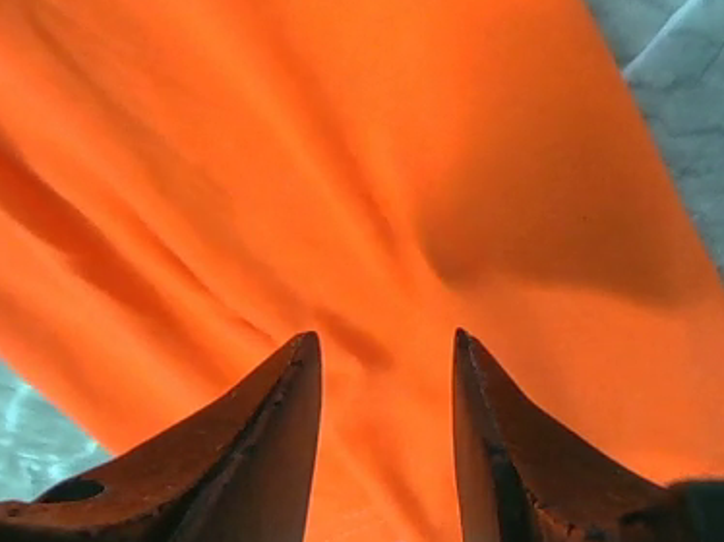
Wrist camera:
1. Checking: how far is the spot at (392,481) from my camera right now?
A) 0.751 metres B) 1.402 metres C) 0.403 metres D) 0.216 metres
D
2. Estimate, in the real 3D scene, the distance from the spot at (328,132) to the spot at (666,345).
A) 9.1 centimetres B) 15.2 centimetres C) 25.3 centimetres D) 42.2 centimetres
A
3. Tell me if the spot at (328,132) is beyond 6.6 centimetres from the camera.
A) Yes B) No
A
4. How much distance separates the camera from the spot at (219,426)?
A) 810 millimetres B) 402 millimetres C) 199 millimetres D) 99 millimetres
D
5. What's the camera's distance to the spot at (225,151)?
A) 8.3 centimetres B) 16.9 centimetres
B
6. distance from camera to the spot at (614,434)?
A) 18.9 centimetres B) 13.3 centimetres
A
